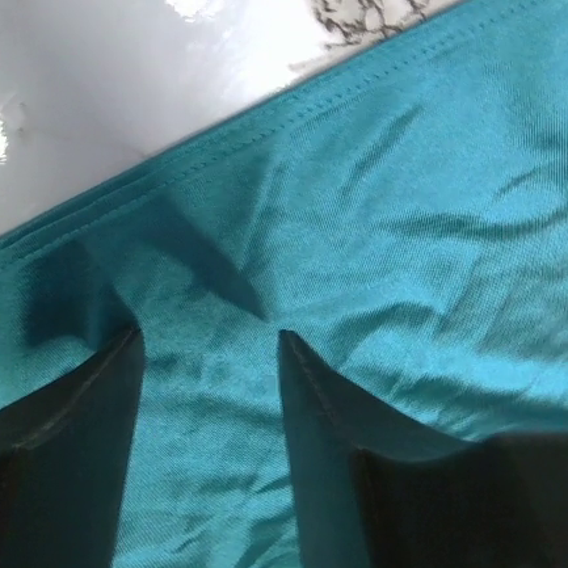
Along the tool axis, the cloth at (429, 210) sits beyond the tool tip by 3.1 cm.
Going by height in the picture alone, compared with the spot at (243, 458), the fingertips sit higher.
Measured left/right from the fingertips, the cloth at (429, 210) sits 6.5 cm to the right.
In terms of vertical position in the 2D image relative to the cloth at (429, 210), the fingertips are further down.
